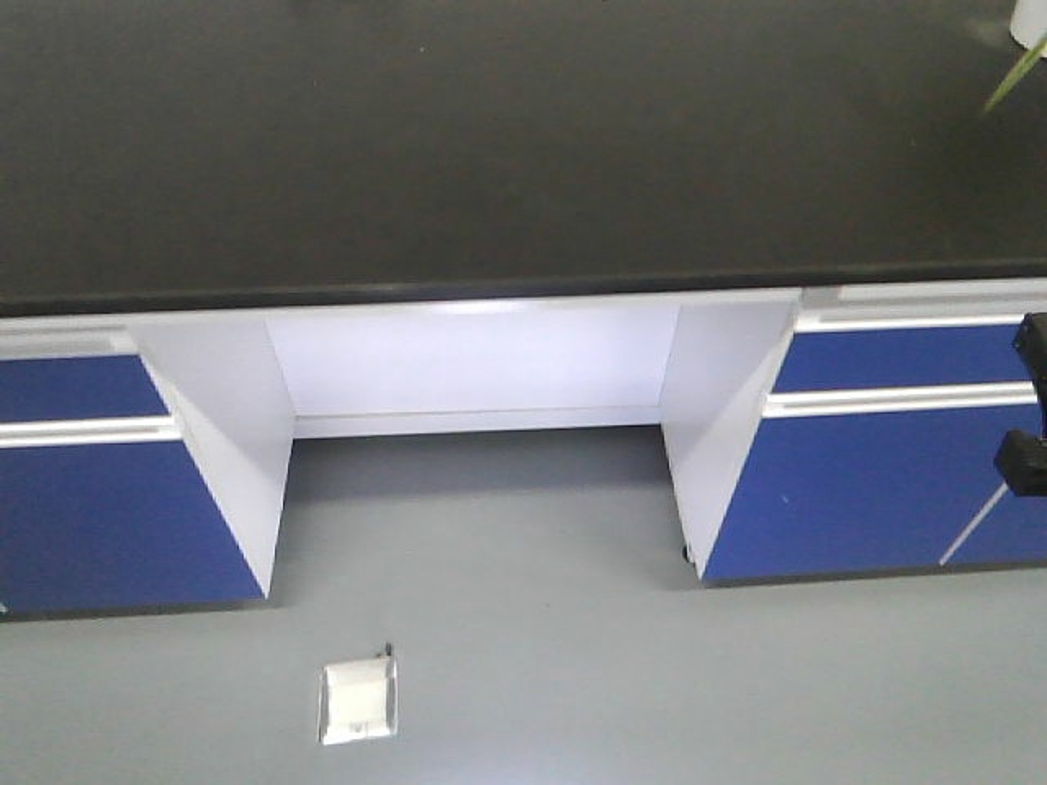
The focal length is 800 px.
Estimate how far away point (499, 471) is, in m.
1.541
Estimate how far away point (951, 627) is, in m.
1.322
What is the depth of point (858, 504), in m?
1.157
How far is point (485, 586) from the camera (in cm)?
138.5
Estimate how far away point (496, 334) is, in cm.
135.2
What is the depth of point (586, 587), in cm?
138.4
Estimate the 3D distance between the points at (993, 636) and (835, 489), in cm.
45.0
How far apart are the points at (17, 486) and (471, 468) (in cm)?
76.5
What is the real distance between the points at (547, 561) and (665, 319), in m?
0.470
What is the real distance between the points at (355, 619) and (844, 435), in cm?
83.2
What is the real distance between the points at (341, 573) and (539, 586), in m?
0.349
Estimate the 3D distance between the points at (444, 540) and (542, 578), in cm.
19.0
